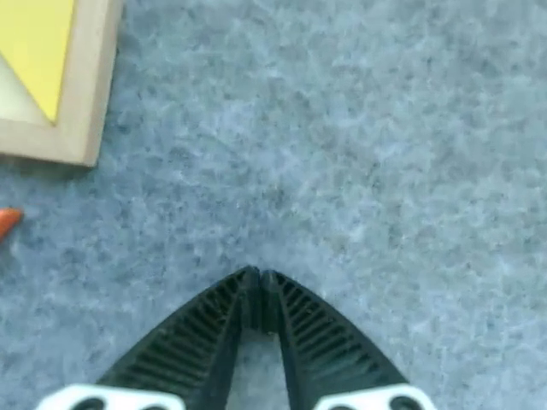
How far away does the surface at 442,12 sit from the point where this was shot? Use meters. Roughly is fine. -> 0.12
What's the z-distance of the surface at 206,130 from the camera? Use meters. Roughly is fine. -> 0.12
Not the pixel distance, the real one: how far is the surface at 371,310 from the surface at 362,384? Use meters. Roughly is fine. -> 0.04
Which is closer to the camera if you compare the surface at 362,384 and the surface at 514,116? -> surface at 362,384
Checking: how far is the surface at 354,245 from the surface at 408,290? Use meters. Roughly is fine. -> 0.02
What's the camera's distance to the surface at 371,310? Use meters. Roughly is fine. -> 0.12
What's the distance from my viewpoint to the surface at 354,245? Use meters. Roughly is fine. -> 0.12
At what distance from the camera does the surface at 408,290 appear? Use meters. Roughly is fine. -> 0.12
